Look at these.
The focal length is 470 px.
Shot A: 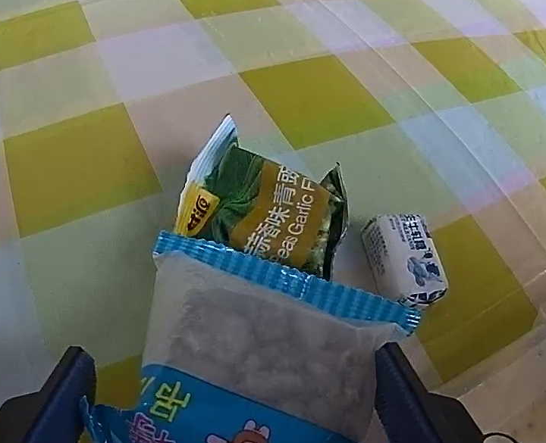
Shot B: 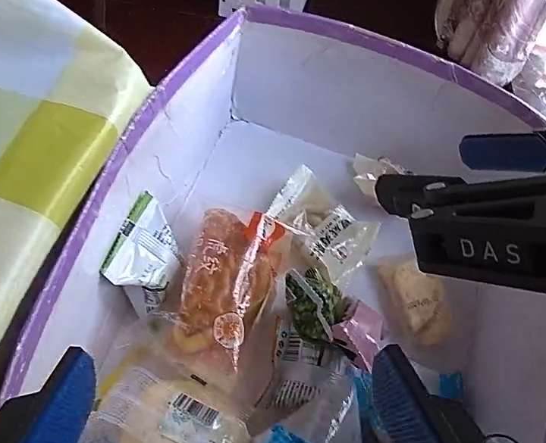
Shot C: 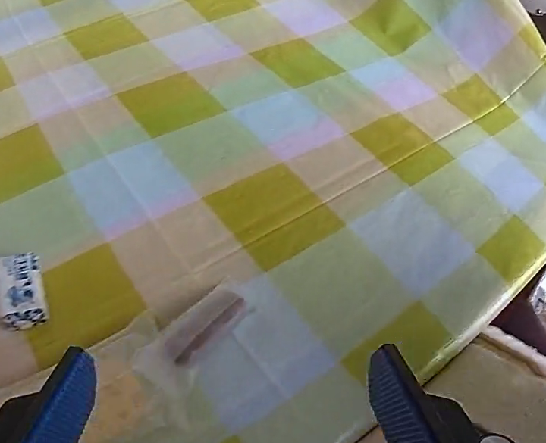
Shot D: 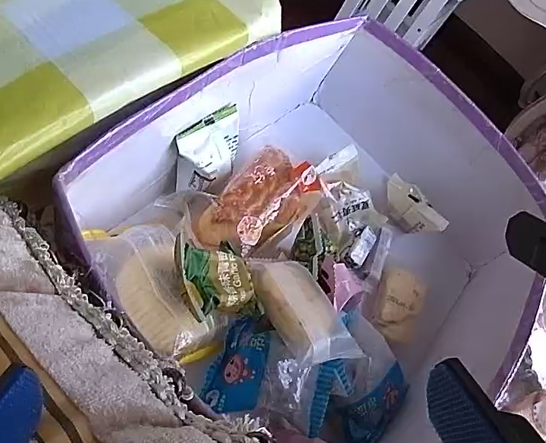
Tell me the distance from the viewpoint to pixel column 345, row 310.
~319 mm
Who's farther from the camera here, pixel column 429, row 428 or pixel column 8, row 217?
pixel column 429, row 428
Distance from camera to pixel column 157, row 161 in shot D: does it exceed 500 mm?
nope
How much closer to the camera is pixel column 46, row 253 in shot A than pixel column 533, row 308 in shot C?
112 mm
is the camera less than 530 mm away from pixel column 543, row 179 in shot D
nope
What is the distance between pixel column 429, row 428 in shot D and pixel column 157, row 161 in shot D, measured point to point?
~244 mm
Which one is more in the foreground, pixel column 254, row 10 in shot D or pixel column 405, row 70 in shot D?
pixel column 254, row 10 in shot D
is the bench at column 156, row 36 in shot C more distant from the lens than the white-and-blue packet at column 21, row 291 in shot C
yep
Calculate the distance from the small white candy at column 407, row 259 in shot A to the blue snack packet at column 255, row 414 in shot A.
~82 mm
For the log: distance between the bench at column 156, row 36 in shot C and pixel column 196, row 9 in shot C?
~54 mm
